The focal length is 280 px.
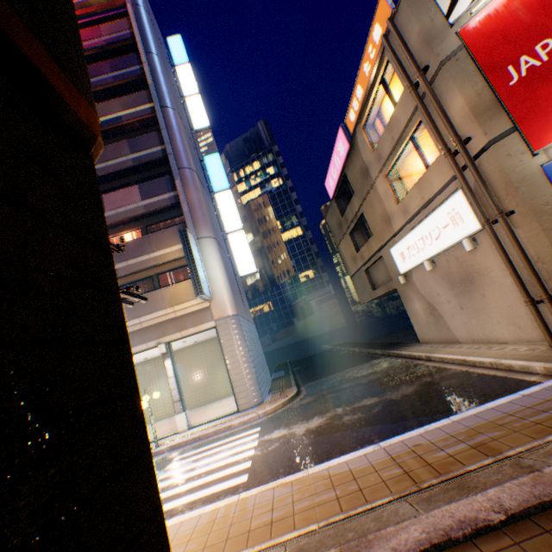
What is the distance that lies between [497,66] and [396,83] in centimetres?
472

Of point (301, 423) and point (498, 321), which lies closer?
point (301, 423)

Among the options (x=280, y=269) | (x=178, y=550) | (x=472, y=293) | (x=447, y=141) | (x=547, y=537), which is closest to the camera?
(x=547, y=537)

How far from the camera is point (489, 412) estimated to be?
16.8ft

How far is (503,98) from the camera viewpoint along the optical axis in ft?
24.5

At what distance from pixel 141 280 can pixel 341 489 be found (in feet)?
48.7

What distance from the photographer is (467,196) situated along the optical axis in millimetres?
8578

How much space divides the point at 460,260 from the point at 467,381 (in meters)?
4.68

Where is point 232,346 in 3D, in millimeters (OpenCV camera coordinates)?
(-2146, 3464, 13602)

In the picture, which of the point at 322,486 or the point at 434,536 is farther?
the point at 322,486

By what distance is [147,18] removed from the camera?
1916 cm

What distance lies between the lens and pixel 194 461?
8.83 meters

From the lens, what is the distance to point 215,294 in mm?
14203

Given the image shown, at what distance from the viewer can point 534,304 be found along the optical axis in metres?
7.69

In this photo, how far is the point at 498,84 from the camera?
7508 mm

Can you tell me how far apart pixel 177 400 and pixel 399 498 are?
466 inches

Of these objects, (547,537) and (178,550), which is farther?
(178,550)

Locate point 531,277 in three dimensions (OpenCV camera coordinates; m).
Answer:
(6.86, 0.03, 7.40)

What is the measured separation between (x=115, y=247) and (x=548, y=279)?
1052 centimetres

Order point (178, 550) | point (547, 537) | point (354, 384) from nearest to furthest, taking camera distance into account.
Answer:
point (547, 537)
point (178, 550)
point (354, 384)

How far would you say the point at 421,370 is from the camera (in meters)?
10.4

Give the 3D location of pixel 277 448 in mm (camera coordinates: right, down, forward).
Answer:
(35, 4703, 7543)

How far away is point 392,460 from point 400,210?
11215mm
